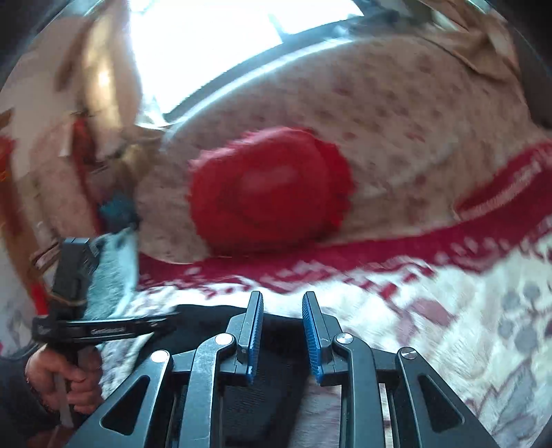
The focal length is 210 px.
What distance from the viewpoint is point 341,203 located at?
0.425 metres

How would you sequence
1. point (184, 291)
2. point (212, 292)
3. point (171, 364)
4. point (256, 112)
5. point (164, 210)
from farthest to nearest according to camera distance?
1. point (164, 210)
2. point (256, 112)
3. point (184, 291)
4. point (212, 292)
5. point (171, 364)

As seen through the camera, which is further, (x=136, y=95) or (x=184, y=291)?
(x=136, y=95)

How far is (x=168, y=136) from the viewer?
728 mm

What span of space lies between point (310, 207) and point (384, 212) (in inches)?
6.57

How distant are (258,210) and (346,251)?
8.16 inches

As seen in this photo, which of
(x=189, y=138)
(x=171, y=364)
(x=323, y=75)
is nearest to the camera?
(x=171, y=364)

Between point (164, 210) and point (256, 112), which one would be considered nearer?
point (256, 112)

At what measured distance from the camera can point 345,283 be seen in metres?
0.245

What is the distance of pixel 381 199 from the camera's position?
41.3cm

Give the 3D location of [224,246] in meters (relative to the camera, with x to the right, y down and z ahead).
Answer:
(-0.128, 0.007, 0.504)

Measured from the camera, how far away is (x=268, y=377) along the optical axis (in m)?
0.137

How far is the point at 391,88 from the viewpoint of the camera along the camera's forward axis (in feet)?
1.230

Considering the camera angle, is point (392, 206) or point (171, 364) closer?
point (171, 364)

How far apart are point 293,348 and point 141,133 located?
106.3cm

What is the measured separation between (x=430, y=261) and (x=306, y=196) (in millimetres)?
263

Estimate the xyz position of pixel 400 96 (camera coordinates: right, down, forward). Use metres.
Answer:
(0.314, -0.376, 0.373)

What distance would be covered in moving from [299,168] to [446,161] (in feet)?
1.111

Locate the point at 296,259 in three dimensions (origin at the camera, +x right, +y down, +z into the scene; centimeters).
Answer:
(3.2, 2.7, 35.7)

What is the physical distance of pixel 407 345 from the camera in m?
0.142

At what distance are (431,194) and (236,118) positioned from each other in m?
0.576

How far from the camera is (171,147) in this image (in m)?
0.710

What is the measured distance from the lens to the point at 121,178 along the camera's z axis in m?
1.042
